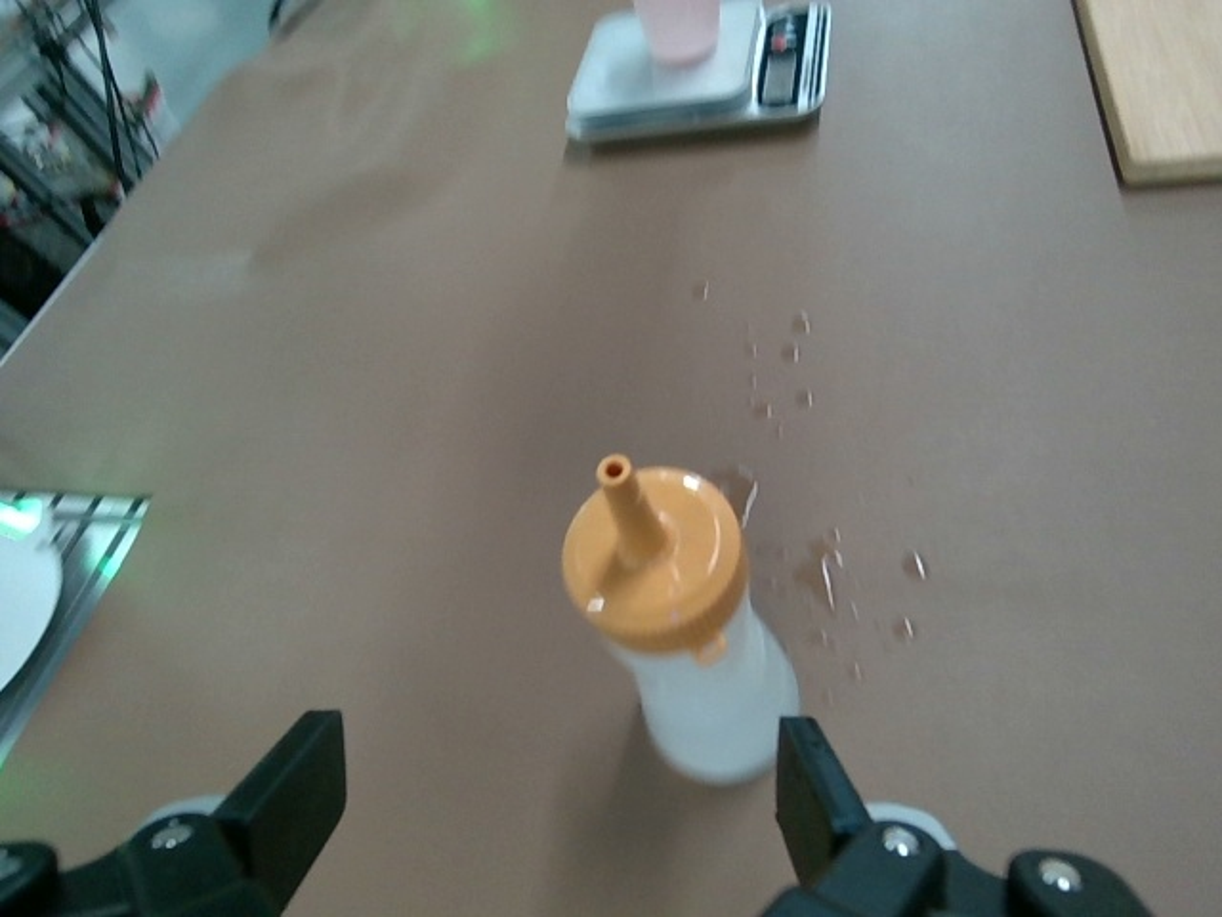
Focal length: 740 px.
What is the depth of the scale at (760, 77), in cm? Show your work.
Physical size ≈ 19.7 cm
Edge pixels: (576, 80), (825, 56)
Apparent size = sqrt((825 - 576)^2 + (80 - 56)^2) = 250 px
Distance = focal length * physical size / apparent size = 740 * 19.7 / 250 = 58.3 cm
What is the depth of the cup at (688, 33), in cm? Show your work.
Physical size ≈ 5.8 cm
Edge pixels: (644, 33), (718, 33)
Apparent size = 718 - 644 = 74 px
Distance = focal length * physical size / apparent size = 740 * 5.8 / 74 = 58.0 cm
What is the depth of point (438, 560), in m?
0.42
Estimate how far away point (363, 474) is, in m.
0.47
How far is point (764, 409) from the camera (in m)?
0.42
